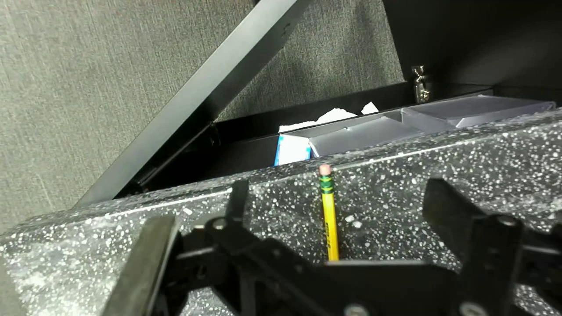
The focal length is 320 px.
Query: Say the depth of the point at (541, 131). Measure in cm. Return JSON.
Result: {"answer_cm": 21.3}
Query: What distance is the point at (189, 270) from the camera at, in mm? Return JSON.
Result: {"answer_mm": 90}
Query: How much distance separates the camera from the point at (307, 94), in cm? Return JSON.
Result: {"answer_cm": 105.7}
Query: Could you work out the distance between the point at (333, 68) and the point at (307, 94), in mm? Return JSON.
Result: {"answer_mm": 119}
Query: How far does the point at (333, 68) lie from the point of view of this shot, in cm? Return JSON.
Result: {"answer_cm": 103.8}
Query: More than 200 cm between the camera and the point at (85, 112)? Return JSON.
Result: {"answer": false}
